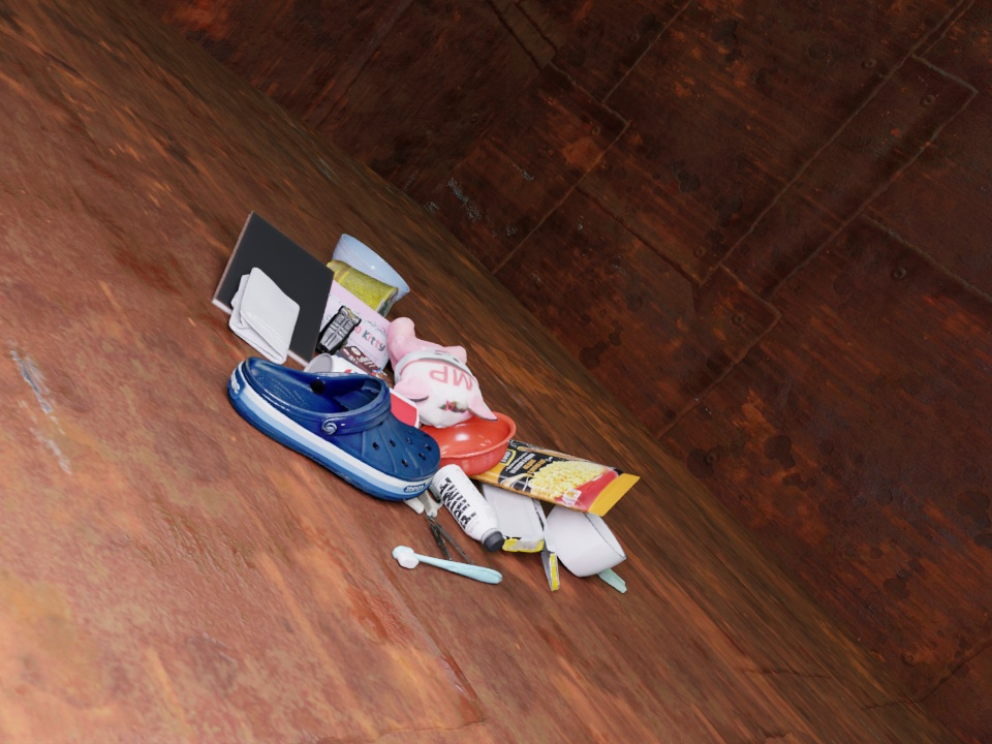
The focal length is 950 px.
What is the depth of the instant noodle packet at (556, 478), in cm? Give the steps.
Edges: (475, 477), (638, 478)
Actual size ≈ 21.4 cm
Size in the image = √((638 − 475)² + (478 − 477)²) = 163 px
Distance = focal length × actual size / size in the image = 950 × 21.4 / 163 = 124.7 cm
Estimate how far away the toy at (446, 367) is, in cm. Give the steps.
Edges: (404, 317), (454, 425)
Actual size ≈ 15.5 cm
Size in the image = √((454 − 404)² + (425 − 317)²) = 119 px
Distance = focal length × actual size / size in the image = 950 × 15.5 / 119 = 123.7 cm
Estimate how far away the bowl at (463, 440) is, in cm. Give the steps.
Edges: (428, 434), (513, 420)
Actual size ≈ 10.9 cm
Size in the image = √((513 − 428)² + (434 − 420)²) = 86 px
Distance = focal length × actual size / size in the image = 950 × 10.9 / 86 = 120.4 cm
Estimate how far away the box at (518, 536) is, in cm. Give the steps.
Edges: (482, 484), (556, 589)
Actual size ≈ 16.5 cm
Size in the image = √((556 − 482)² + (589 − 484)²) = 128 px
Distance = focal length × actual size / size in the image = 950 × 16.5 / 128 = 122.5 cm
